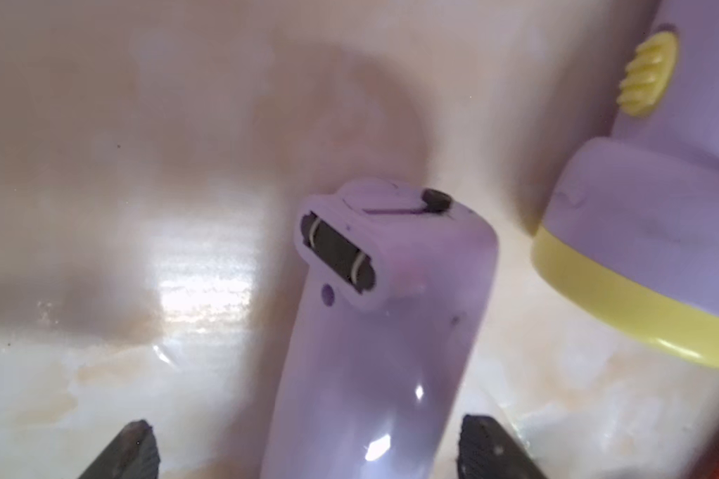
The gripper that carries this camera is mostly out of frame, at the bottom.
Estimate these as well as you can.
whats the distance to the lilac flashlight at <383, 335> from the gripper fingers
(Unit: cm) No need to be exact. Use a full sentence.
The lilac flashlight at <383, 335> sits 3 centimetres from the gripper's fingertips.

